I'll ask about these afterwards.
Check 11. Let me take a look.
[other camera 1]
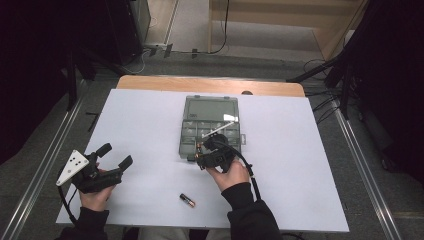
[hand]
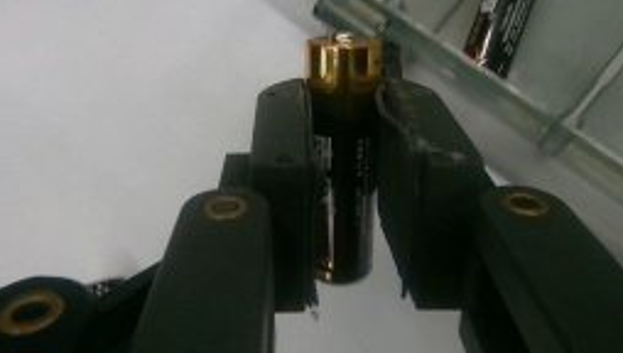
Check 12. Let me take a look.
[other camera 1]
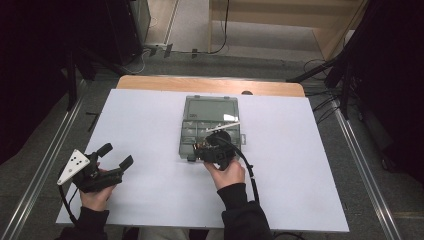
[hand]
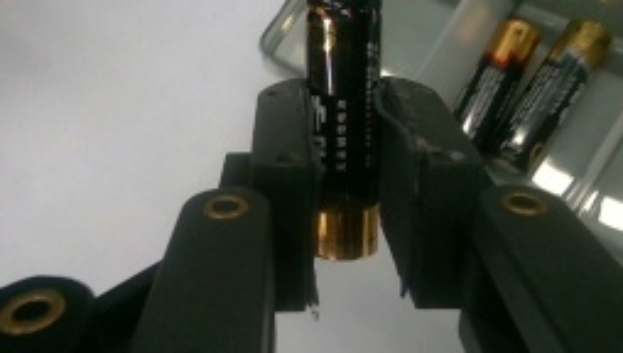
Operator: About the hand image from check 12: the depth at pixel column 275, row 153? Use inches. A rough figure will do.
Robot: 3 inches.
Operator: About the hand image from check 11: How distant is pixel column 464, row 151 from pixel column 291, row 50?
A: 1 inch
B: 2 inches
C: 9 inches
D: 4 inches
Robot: D
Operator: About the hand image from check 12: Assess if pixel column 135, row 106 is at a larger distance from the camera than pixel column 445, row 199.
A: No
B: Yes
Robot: B
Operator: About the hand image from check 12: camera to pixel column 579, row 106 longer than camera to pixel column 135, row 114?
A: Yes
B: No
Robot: B
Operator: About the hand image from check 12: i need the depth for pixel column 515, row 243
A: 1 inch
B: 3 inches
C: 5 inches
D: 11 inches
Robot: B
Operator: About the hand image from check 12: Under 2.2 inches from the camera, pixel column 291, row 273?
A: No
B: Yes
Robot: A
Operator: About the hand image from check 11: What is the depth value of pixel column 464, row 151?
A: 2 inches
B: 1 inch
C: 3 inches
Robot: C
